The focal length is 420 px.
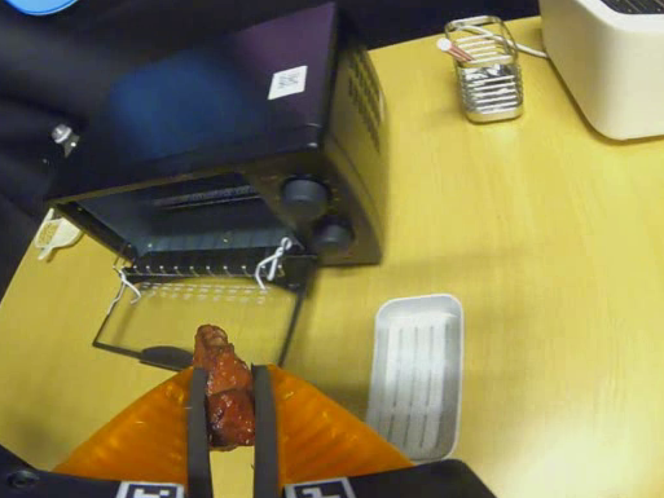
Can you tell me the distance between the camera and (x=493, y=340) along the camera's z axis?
335mm

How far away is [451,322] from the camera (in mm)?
330

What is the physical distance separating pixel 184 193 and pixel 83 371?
0.32 metres

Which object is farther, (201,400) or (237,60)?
(237,60)

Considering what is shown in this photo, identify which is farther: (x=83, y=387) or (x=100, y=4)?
(x=100, y=4)

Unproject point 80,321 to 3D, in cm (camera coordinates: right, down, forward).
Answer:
(-35.7, 13.4, 53.5)

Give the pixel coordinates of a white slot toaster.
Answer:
[612, 42]

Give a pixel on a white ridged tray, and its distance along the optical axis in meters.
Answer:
[418,371], 0.320 meters

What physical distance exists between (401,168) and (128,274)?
14.28 inches

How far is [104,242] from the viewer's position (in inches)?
17.97

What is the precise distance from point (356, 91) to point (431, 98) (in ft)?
0.62

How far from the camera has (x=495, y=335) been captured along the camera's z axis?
0.34 metres

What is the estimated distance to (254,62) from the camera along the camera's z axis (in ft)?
1.16

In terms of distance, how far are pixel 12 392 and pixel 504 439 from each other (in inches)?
26.73

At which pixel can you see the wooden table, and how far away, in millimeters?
(550, 236), 360 millimeters

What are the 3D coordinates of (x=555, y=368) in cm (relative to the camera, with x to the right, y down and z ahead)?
(18.9, 11.4, 30.0)

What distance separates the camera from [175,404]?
11.1 cm

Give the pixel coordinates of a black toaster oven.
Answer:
(233,132)

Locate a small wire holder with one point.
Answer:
(486,70)

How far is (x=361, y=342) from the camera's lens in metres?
0.38

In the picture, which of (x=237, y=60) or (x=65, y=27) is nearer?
(x=237, y=60)

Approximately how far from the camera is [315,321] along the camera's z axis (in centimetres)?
40.9
